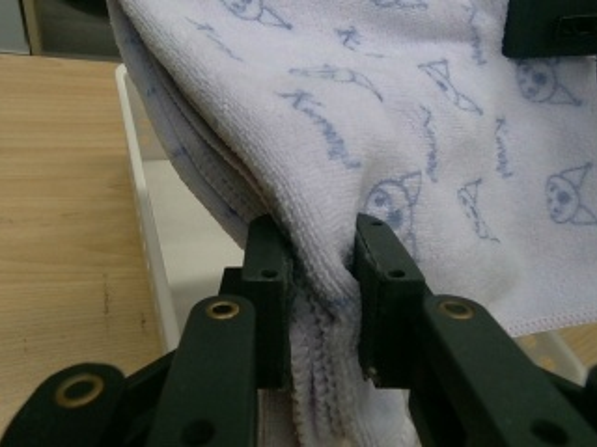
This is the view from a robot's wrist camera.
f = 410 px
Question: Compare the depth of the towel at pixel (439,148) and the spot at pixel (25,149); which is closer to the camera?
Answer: The nearer one is the towel at pixel (439,148).

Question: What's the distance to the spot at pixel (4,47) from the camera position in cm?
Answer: That's 112.5 cm.

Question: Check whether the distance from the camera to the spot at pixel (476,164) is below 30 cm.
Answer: Yes.

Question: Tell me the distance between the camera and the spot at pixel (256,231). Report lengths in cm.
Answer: Depth: 9.3 cm.

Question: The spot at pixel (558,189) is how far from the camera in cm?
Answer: The camera is 17.9 cm from the spot at pixel (558,189).

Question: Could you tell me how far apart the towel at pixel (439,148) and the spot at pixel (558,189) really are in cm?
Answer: About 7.2 cm, straight-line.

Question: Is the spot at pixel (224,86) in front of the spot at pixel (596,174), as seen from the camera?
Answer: Yes.

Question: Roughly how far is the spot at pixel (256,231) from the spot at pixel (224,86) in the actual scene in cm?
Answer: ~3.5 cm

